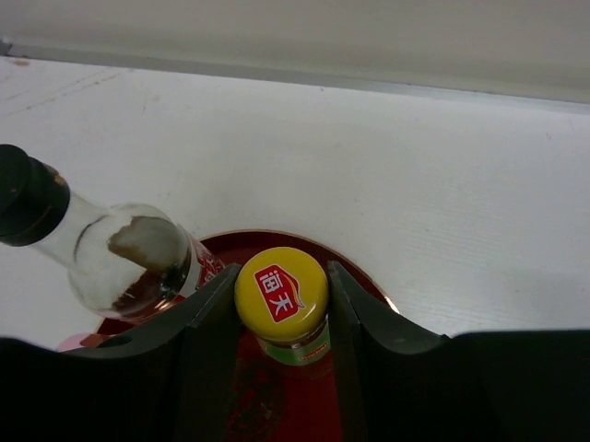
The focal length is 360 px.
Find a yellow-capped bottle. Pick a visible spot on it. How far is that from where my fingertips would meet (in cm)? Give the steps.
Where the fingertips would meet: pixel (284, 271), depth ≈ 14.9 cm
Yellow-capped bottle: pixel (281, 285), depth ≈ 11.8 cm
Forward = object depth - fingertip depth = 11.8 - 14.9 = -3.1 cm
Right of the fingertips ≈ 0.0 cm
Down from the fingertips ≈ 0.1 cm
Total distance = sqrt(forward^2 + right^2 + down^2) = sqrt((-3.1)^2 + 0.0^2 + 0.1^2) = 3.1 cm
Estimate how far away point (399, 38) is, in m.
0.39
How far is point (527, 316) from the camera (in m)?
0.31
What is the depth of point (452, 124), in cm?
39.5
